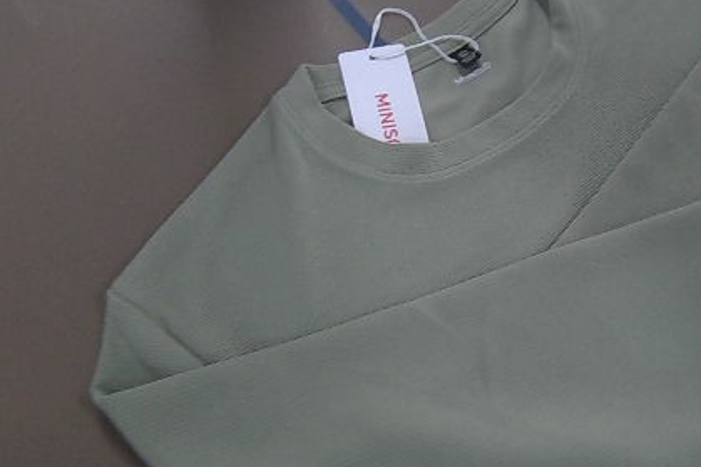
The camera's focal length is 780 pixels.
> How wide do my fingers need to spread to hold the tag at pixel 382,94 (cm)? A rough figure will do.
around 4 centimetres
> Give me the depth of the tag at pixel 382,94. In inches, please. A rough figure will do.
around 18 inches
